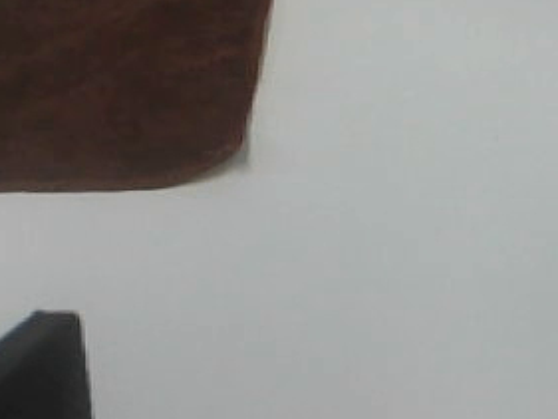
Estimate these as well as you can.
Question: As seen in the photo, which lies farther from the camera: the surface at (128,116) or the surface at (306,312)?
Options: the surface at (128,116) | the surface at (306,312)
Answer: the surface at (128,116)

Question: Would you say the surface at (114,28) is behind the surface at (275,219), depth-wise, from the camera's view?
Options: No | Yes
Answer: Yes

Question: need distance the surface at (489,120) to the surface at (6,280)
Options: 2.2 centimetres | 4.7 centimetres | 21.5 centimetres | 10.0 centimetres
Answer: 21.5 centimetres

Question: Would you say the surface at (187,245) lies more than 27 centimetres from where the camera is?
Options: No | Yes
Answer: Yes

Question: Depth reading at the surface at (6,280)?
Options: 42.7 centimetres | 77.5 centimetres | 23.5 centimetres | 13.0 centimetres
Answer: 42.7 centimetres

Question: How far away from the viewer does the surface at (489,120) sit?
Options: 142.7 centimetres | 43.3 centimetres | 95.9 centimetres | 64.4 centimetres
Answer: 43.3 centimetres

